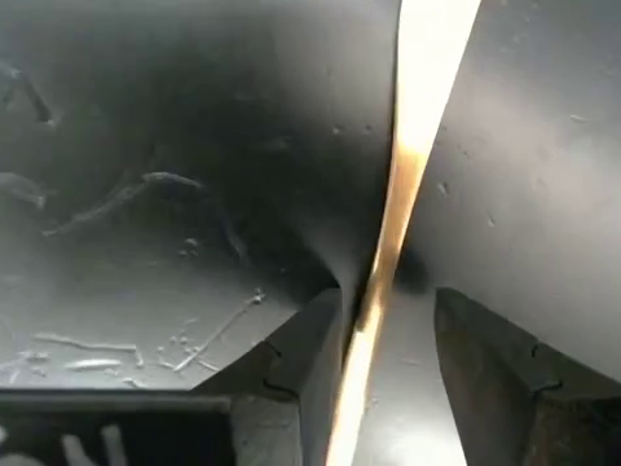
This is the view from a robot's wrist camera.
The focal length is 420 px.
Question: In the actual world, the spot at (360, 381) is how far from the spot at (299, 127) (mm)?
Answer: 74 mm

Question: Who is nearer to the camera, the spot at (299, 127) or the spot at (377, 416)?
Answer: The spot at (299, 127)

Question: What distance is there between the spot at (462, 205) and the spot at (493, 38) (mm)?
Answer: 40 mm

Question: The spot at (462, 205) is how far from the camera (mm)?
Answer: 108 mm

Question: Which of the two, the spot at (588, 360) or the spot at (493, 38), is further from the camera?
Answer: The spot at (588, 360)

Question: Camera-to-spot at (449, 30) range (mm)?
Answer: 90 mm

Question: How far does the spot at (449, 30) sit from the spot at (588, 360) (mm)?
Answer: 124 mm

